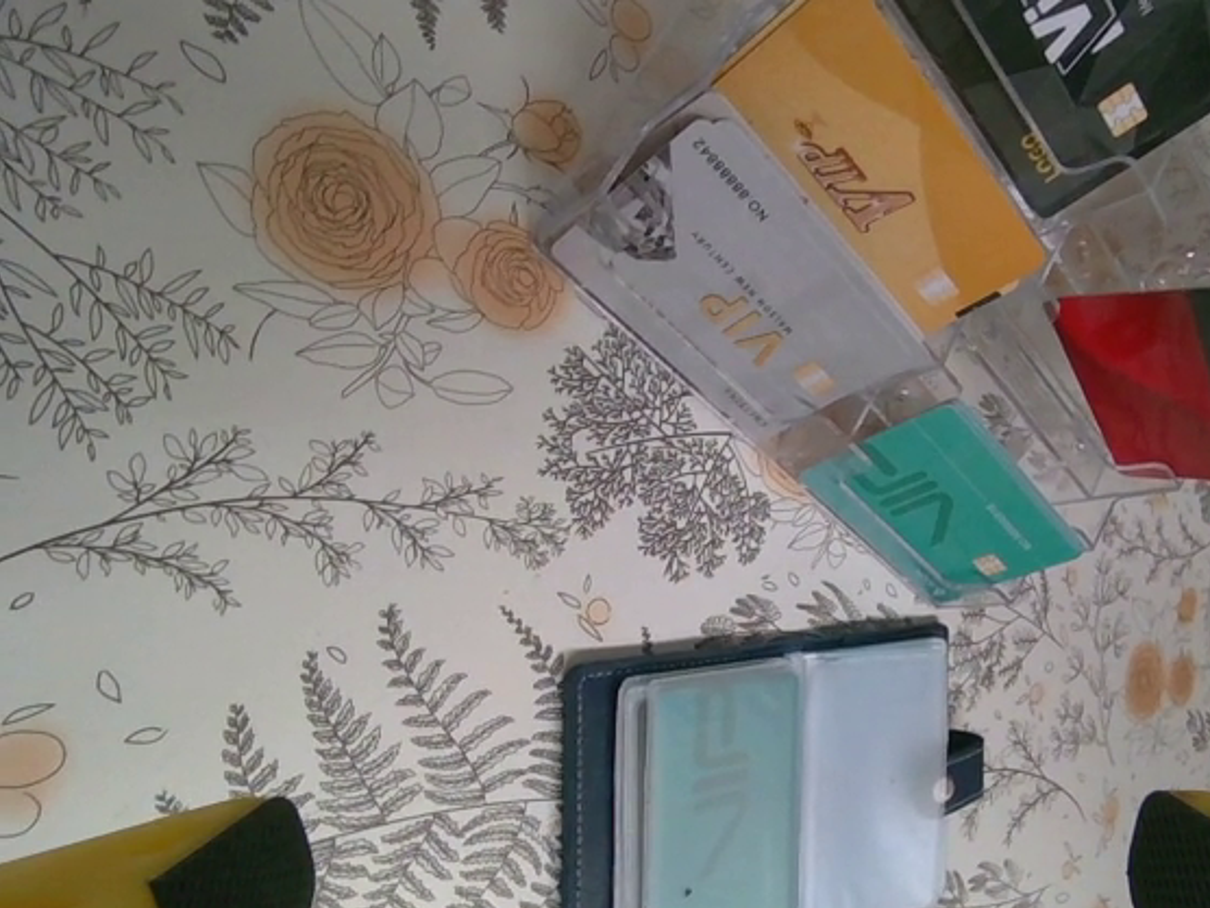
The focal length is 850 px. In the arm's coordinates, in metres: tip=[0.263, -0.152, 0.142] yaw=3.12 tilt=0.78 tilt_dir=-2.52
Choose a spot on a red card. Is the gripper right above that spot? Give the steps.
Red card: at (1174, 375)
Spot straight below the gripper: (368, 672)
Error right in the picture ~ 0.206 m
Error up in the picture ~ 0.072 m
Picture right, in the arm's axes = (cos(yaw), sin(yaw)) = (cos(3.12), sin(3.12)) = (-1.000, 0.022)
Picture up, in the arm's axes = (-sin(yaw), cos(yaw)) = (-0.022, -1.000)
Move = error right * picture right + error up * picture up = 0.206 * (-1.000, 0.022) + 0.072 * (-0.022, -1.000) = (-0.208, -0.067) m
Target = tip + move = (0.263, -0.152) + (-0.208, -0.067) = (0.055, -0.219) m
Distance to move = sqrt((-0.208)**2 + (-0.067)**2) = 0.219 m
Lined up (within 0.02 m)? 0.219 >= 0.02, so no
